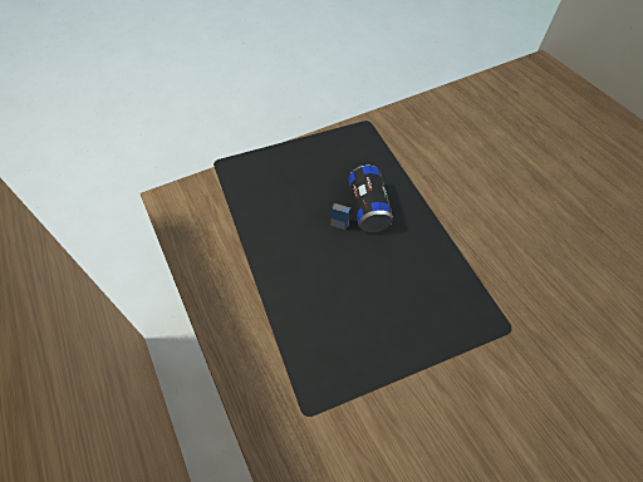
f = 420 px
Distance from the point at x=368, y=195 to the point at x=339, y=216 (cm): 7cm
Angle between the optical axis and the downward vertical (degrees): 34°
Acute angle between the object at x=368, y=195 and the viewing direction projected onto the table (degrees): 8°
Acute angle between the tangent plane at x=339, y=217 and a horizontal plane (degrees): 89°
